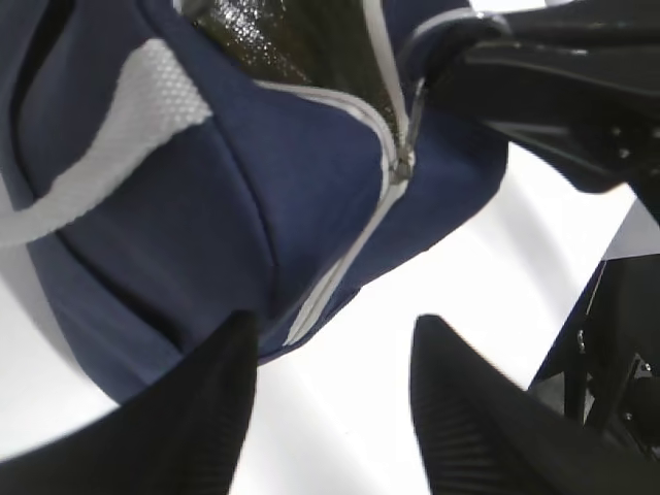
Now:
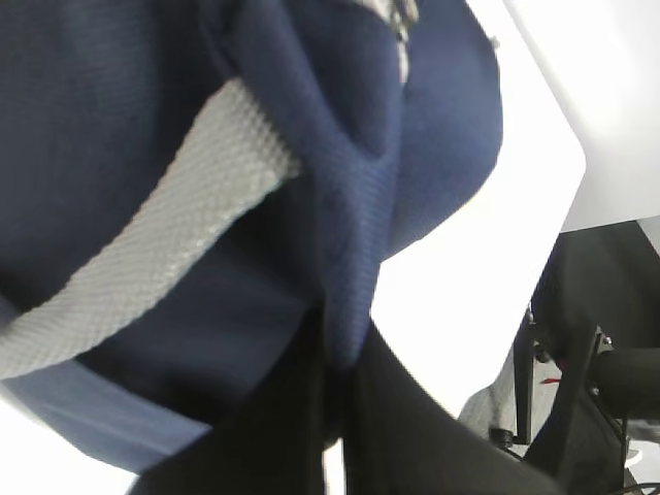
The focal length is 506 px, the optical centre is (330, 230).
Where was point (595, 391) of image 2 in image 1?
[628, 416]
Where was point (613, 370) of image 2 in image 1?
[647, 397]
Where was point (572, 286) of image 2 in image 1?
[629, 317]
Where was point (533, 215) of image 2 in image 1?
[574, 238]
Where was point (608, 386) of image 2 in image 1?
[642, 412]
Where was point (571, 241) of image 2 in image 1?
[630, 272]
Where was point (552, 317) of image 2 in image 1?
[605, 348]
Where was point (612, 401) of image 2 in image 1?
[644, 428]
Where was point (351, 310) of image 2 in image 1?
moved
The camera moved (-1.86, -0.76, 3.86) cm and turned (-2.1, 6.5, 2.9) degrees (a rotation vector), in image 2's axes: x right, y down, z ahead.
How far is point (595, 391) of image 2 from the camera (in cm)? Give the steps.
Match in image 1: (628, 416)
Lens distortion: small
With the camera's turn undone = (628, 416) rotated by (2.1, -6.5, -2.9) degrees = (560, 372)
Shift in x = 560 - 595 = -35 px
Pixels from centre = 560 - 330 = 230 px
Depth = (focal length · move right - pixels from centre · move ahead) / shift = (506 · (-1.86) - 230 · 3.86) / (-35) = (-941.16 - 887.8) / (-35) = -1828.96 / (-35) = 52.3 cm
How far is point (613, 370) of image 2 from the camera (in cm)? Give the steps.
Match in image 1: (647, 397)
Lens distortion: small
With the camera's turn undone = (647, 397) rotated by (2.1, -6.5, -2.9) degrees = (576, 354)
Shift in x = 576 - 613 = -37 px
Pixels from centre = 576 - 330 = 246 px
Depth = (focal length · move right - pixels from centre · move ahead) / shift = (506 · (-1.86) - 246 · 3.86) / (-37) = (-941.16 - 949.56) / (-37) = -1890.72 / (-37) = 51.1 cm
